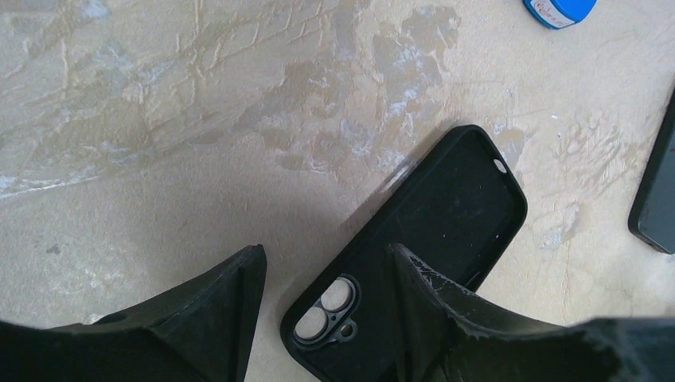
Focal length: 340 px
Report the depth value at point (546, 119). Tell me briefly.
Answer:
The depth of point (546, 119) is 22.0 cm.
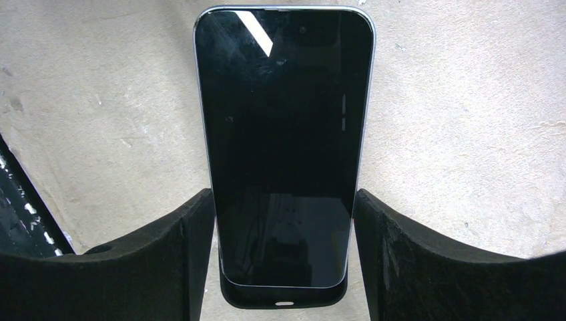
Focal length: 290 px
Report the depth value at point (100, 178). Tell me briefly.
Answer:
The depth of point (100, 178) is 17.7 cm.
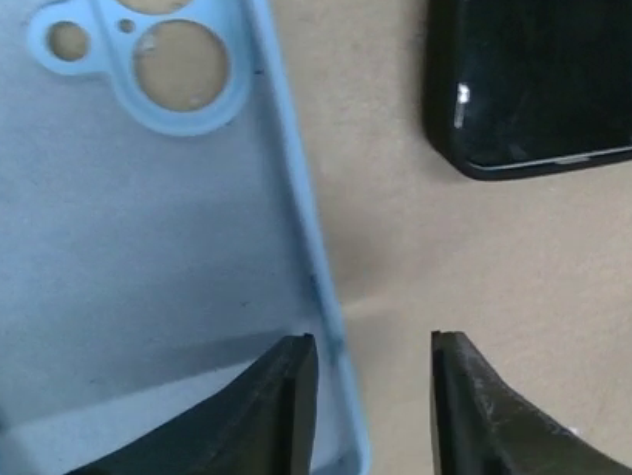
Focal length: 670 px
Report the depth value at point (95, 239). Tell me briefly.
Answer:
The depth of point (95, 239) is 13.5 cm.
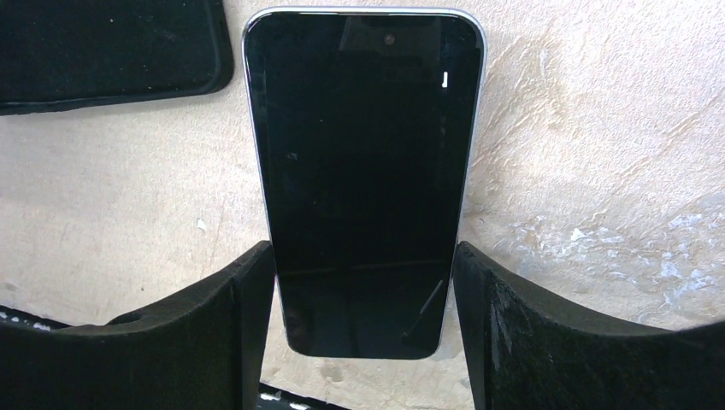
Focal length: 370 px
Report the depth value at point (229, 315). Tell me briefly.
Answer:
The depth of point (229, 315) is 9.6 cm.
